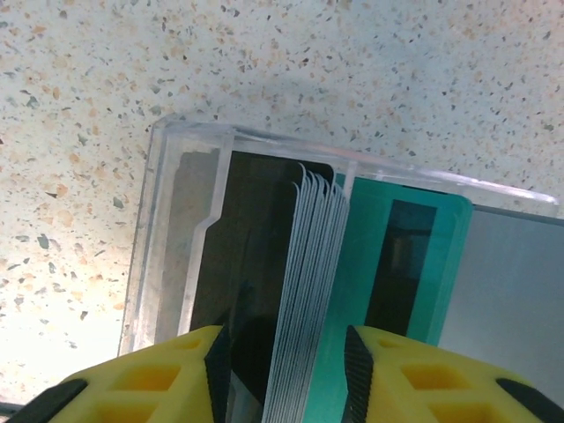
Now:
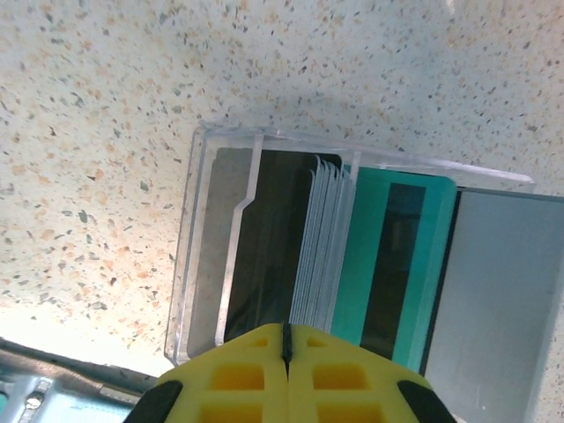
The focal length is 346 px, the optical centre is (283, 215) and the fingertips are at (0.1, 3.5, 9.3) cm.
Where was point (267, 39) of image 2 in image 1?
[262, 25]
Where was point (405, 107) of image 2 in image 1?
[418, 105]
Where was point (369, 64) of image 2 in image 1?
[379, 56]
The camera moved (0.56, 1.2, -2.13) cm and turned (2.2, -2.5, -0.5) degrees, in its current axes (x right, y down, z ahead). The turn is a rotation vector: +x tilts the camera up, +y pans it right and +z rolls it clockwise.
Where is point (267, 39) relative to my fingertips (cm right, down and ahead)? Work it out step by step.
Match in image 1: (262, 25)
Lens distortion: small
Corrected for the turn = (262, 25) rotated by (-2.2, 2.5, 0.5) degrees = (279, 42)
Parallax in x = 279 - 267 = 12 px
Pixels from centre = 279 - 283 = -4 px
Depth = (focal length × move right - pixels from centre × move ahead) / parallax = (346 × 0.56 - (-4) × (-2.13)) / 12 = (193.76 - 8.52) / 12 = 185.24 / 12 = 15.4 cm
Right of the camera = (x - centre x) × depth / focal length = (267 - 283) × 15.4 / 346 = -0.7 cm
Down from the camera = (y - centre y) × depth / focal length = (39 - 215) × 15.4 / 346 = -7.8 cm
Offset = (right, down, depth) - fingertips = (-0.7, -7.8, 15.4) - (0.1, 3.5, 9.3) = (-0.8, -11.3, 6.1) cm
If I closed now, would that point be between the fingertips? no
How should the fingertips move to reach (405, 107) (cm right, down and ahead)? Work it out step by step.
Match in image 1: (418, 105)
Lens distortion: small
Corrected for the turn = (418, 105) rotated by (-2.2, 2.5, 0.5) degrees = (435, 119)
Parallax in x = 435 - 405 = 30 px
Pixels from centre = 435 - 283 = 152 px
Depth = (focal length × move right - pixels from centre × move ahead) / parallax = (346 × 0.56 - 152 × (-2.13)) / 30 = (193.76 - (-323.76)) / 30 = 517.52 / 30 = 17.3 cm
Right of the camera = (x - centre x) × depth / focal length = (405 - 283) × 17.3 / 346 = 6.1 cm
Down from the camera = (y - centre y) × depth / focal length = (107 - 215) × 17.3 / 346 = -5.4 cm
Offset = (right, down, depth) - fingertips = (6.1, -5.4, 17.3) - (0.1, 3.5, 9.3) = (6.0, -8.9, 8.0) cm
If I closed now, would that point be between the fingertips? no
